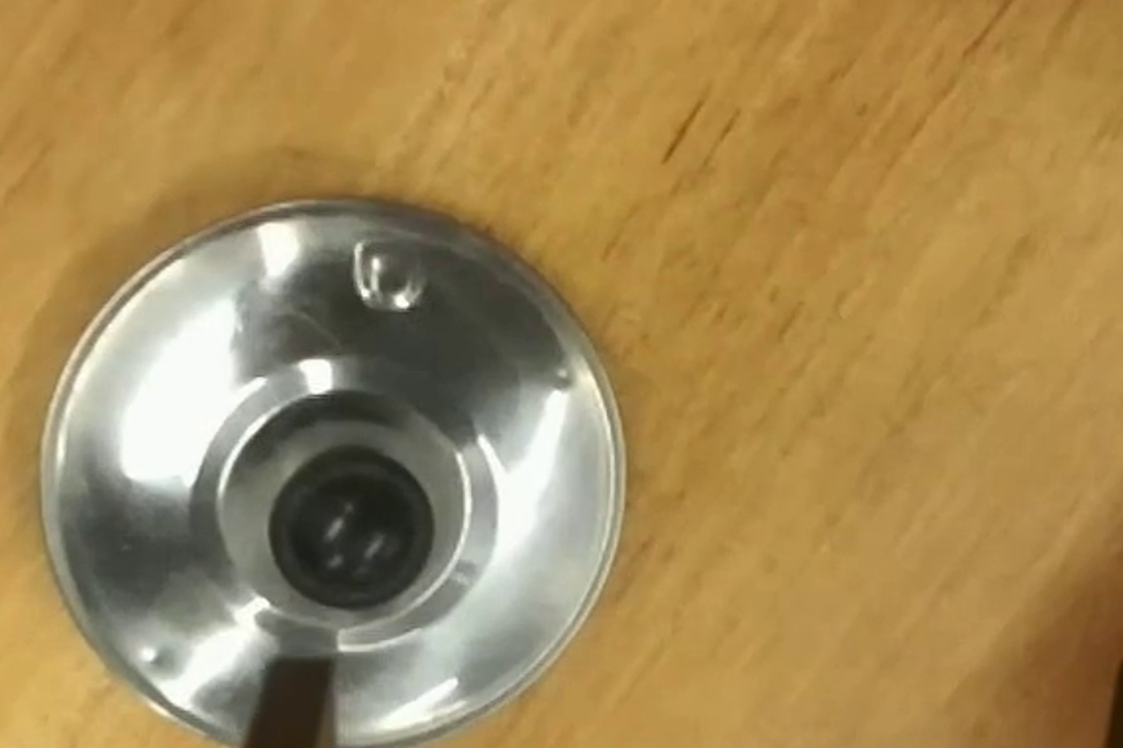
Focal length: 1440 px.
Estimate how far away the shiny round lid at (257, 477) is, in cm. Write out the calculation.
Physical size: about 9.4 cm
Opposite edges: (42, 477), (621, 477)
Size in the image = 621 - 42 = 579 px
Distance = focal length * physical size / size in the image = 1440 * 9.4 / 579 = 23.4 cm
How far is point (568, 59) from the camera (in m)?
0.227
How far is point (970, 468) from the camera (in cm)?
26.2
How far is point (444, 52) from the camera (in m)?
0.224
